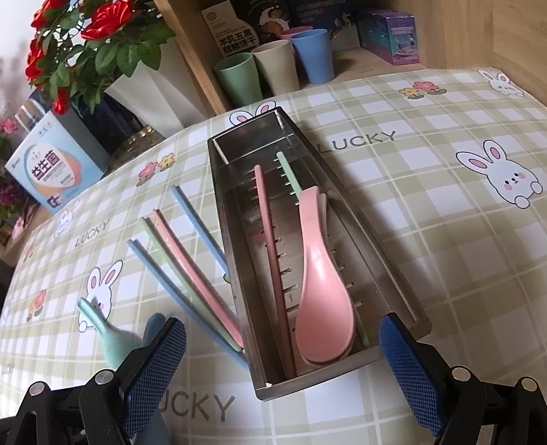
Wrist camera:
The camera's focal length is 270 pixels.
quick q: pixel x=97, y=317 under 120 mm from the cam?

no

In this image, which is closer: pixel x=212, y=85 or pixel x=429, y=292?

pixel x=429, y=292

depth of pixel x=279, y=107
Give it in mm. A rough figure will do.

300 mm

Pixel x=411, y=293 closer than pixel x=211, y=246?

yes

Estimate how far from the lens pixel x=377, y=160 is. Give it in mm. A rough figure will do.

252 mm

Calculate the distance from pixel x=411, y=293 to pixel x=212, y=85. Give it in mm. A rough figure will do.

401 mm

